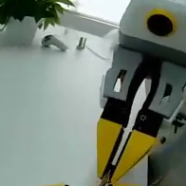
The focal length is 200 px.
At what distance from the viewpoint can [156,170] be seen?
310mm

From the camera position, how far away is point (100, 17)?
233.1 cm

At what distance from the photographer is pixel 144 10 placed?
155 mm

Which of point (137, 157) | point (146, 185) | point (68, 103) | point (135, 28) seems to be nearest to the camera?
point (137, 157)

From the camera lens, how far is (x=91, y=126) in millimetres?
367

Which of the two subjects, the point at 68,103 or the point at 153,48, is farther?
the point at 68,103

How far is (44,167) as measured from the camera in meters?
0.241

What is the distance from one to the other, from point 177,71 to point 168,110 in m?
0.044

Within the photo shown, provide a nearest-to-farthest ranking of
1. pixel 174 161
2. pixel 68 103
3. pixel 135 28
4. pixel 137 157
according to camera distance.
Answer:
pixel 137 157
pixel 135 28
pixel 174 161
pixel 68 103

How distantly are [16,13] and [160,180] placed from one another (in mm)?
731

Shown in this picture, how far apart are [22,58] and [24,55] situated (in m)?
0.037

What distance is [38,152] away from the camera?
0.862ft

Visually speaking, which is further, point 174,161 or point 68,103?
point 68,103

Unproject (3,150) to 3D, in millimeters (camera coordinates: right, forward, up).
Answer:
(-120, 243, -77)

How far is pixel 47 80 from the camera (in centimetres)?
51.5

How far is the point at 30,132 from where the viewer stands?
29.9cm

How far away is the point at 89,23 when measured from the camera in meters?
2.328

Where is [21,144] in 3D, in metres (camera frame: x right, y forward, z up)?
(-0.101, 0.266, -0.073)

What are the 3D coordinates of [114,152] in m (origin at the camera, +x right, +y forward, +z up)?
(0.017, 0.156, -0.047)

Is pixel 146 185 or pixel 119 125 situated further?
pixel 146 185

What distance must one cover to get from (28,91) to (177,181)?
0.342m

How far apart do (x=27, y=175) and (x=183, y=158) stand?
0.741ft

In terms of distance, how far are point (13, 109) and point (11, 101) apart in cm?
2.8
